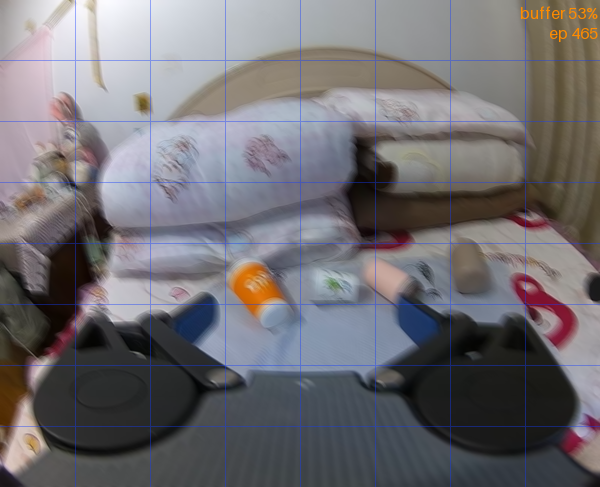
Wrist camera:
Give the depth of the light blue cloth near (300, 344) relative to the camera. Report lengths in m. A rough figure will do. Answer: 0.45
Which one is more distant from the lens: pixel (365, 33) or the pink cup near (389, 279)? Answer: pixel (365, 33)
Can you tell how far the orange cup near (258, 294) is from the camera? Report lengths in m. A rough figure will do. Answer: 0.48
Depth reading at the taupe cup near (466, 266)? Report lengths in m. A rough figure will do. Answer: 0.47
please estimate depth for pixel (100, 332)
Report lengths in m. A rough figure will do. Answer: 0.07
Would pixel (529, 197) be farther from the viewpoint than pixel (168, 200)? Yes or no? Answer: Yes.
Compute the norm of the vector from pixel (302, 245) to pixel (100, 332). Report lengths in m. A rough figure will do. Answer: 0.56
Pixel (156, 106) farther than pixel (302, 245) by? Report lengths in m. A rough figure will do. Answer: 0.42
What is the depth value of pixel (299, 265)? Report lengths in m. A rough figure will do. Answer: 0.66
